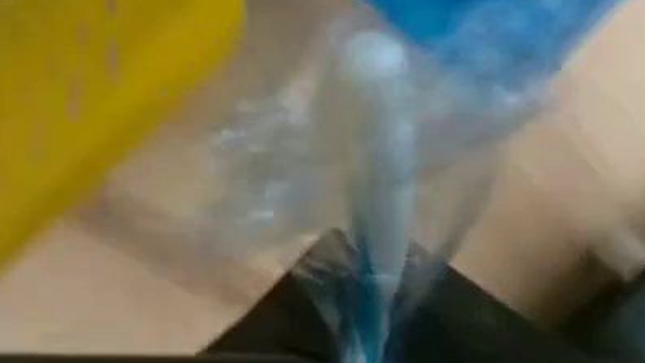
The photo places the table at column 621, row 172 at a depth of 15 cm.
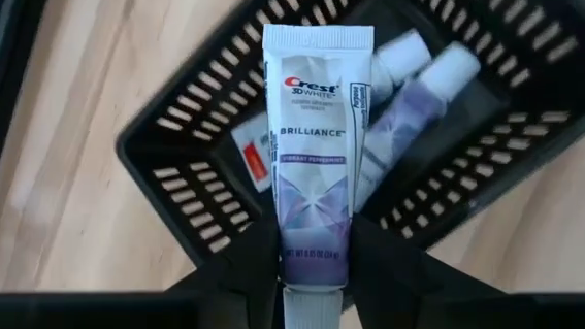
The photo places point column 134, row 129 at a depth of 14 cm.
